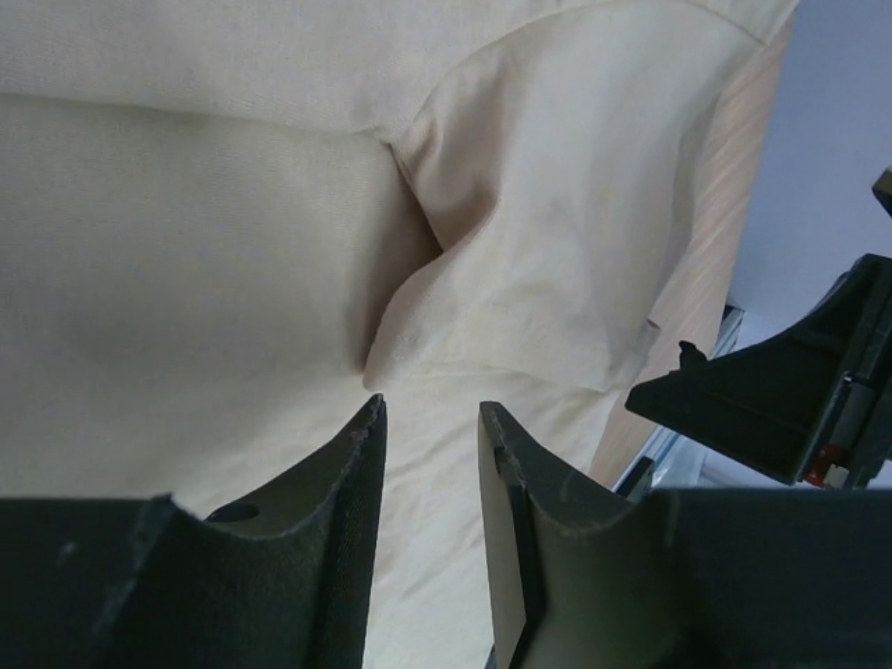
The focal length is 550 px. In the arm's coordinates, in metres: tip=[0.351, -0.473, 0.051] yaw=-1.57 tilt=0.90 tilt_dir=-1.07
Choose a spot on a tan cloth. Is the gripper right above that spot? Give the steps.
Tan cloth: at (240, 180)
Spot straight below the gripper: (376, 373)
Offset right in the picture ≈ -0.030 m
Offset up in the picture ≈ 0.061 m
Picture right, in the arm's axes = (cos(yaw), sin(yaw)) = (cos(-1.57), sin(-1.57)) = (0.001, -1.000)
Picture up, in the arm's axes = (-sin(yaw), cos(yaw)) = (1.000, 0.001)
Move = offset right · picture right + offset up · picture up = -0.030 · (0.001, -1.000) + 0.061 · (1.000, 0.001) = (0.061, 0.030) m
Target = tip + move = (0.351, -0.473) + (0.061, 0.030) = (0.412, -0.443) m
Length of the move = √(0.061² + 0.030²) = 0.068 m
Lined up (within 0.02 m)? 0.068 ≥ 0.02, so no
